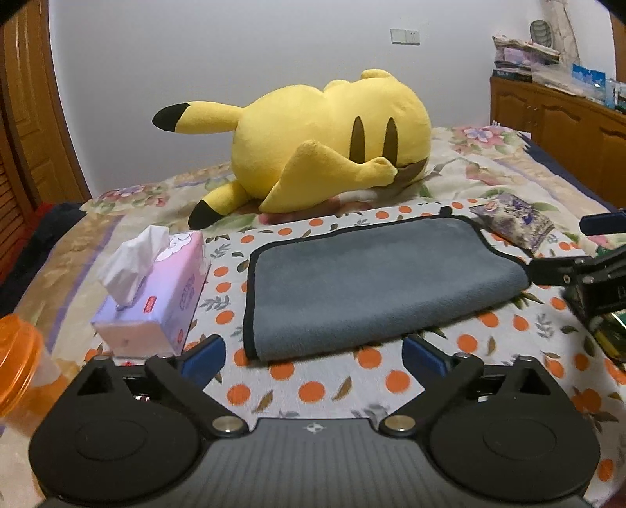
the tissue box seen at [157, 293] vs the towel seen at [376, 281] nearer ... tissue box
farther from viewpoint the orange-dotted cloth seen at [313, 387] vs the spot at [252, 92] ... spot at [252, 92]
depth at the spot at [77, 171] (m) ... 1.208
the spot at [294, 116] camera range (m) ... 0.436
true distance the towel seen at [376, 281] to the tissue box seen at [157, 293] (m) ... 0.217
